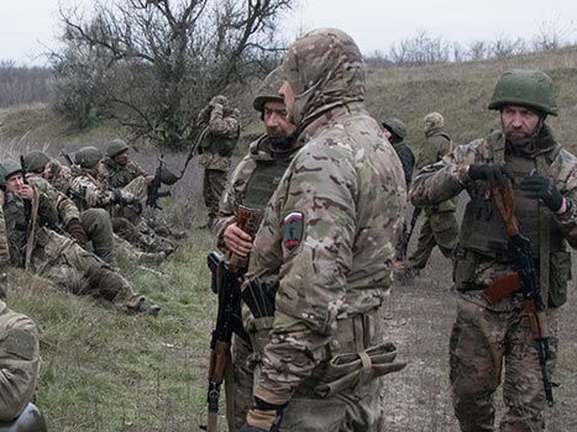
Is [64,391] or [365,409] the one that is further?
[64,391]

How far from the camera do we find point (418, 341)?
9769mm

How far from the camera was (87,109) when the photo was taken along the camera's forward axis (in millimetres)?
36301

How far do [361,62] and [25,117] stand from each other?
40048 mm

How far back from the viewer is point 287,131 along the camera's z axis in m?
4.28

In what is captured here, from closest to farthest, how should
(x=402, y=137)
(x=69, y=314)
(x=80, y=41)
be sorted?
(x=69, y=314), (x=402, y=137), (x=80, y=41)

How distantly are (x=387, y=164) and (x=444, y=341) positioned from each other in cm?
664

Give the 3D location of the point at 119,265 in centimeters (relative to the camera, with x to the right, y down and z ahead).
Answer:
(-197, 58, 1176)

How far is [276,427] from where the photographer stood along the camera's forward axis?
3.15 metres

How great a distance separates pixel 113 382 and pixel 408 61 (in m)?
52.5

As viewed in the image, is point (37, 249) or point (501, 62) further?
point (501, 62)

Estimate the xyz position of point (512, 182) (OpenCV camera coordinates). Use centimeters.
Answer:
(111, -16, 545)

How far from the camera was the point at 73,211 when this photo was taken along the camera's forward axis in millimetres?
10315

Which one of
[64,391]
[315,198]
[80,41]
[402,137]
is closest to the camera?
[315,198]

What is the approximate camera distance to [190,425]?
6.74 m

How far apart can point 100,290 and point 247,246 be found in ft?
18.9

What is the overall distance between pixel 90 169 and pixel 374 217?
9448 millimetres

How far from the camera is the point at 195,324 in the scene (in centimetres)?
1009

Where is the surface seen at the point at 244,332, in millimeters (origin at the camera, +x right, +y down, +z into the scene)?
(-198, 518, 4521)

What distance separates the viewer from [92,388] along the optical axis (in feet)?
23.8

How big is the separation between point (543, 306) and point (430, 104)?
28.2 m

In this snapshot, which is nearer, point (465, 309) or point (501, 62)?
point (465, 309)

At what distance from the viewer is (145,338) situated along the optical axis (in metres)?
9.09
